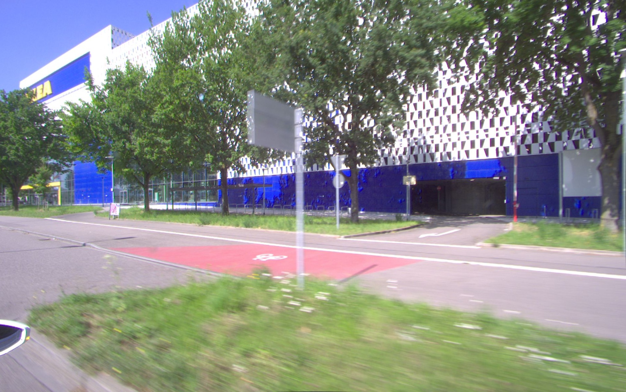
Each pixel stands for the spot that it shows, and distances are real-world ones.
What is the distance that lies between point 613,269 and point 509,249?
2572mm

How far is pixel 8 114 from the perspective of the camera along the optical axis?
38.2 m

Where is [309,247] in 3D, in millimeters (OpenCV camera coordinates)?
(-113, 1398, 10296)

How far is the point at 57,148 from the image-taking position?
144 ft

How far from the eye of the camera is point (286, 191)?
3759cm

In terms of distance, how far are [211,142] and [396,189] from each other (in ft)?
56.5

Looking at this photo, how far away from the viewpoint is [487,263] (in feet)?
23.8

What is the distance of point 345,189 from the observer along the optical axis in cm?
3330

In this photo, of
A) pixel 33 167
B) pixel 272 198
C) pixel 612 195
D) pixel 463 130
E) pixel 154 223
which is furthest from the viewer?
pixel 33 167

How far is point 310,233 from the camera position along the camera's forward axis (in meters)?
13.2

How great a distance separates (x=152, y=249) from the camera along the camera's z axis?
10.5 meters

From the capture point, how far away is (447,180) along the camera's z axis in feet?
107

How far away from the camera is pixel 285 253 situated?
9.22 metres

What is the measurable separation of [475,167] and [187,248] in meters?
24.2

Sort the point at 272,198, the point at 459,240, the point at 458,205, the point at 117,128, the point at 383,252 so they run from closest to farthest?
the point at 383,252, the point at 459,240, the point at 117,128, the point at 458,205, the point at 272,198

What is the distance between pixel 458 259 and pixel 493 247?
7.14 ft

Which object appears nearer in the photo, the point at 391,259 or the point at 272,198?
the point at 391,259

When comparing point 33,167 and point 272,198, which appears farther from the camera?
point 33,167

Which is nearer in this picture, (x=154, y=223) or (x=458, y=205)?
(x=154, y=223)

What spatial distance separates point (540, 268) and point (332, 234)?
7.27 metres

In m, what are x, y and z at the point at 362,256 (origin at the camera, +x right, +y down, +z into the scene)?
(1.31, 1.38, 8.46)

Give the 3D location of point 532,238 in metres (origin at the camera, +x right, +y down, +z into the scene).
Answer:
(6.96, 1.12, 10.15)

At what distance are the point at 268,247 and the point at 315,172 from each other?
25482mm
